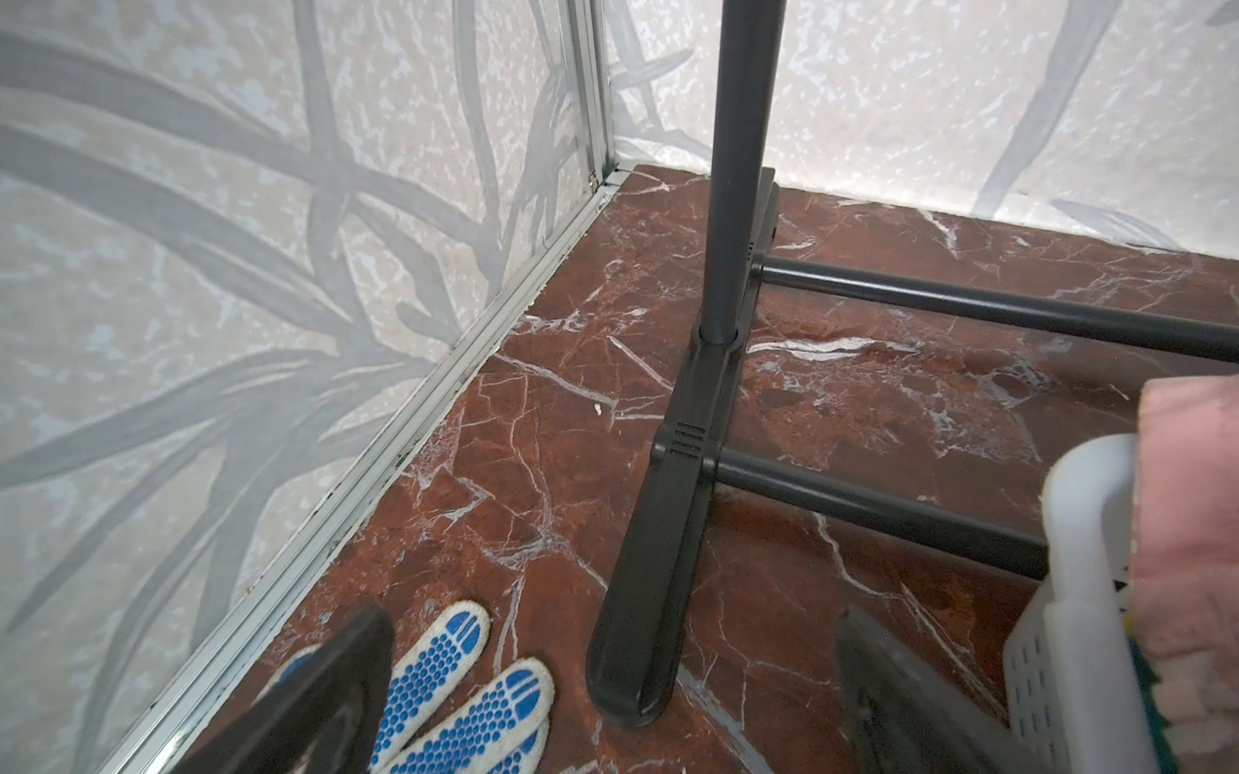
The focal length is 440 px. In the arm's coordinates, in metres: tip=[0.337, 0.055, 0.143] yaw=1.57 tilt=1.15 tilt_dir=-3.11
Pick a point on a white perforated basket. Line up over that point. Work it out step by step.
White perforated basket: at (1074, 556)
Where the gripper would land: (635, 687)
Offset right in the image ≈ 0.128 m
Offset up in the image ≈ 0.020 m
Image right, in the arm's axes = (cos(yaw), sin(yaw)) = (cos(1.57), sin(1.57)) = (0.001, 1.000)
Image up, in the arm's axes = (-sin(yaw), cos(yaw)) = (-1.000, 0.001)
Move = offset right × image right + offset up × image up = 0.128 × (0.001, 1.000) + 0.020 × (-1.000, 0.001) = (-0.020, 0.128) m
Goal = tip + move = (0.337, 0.055) + (-0.020, 0.128) = (0.317, 0.183) m
Distance to move = √((-0.020)² + 0.128²) = 0.130 m
Lined up before the move (within 0.02 m)? 0.130 ≥ 0.02, so no
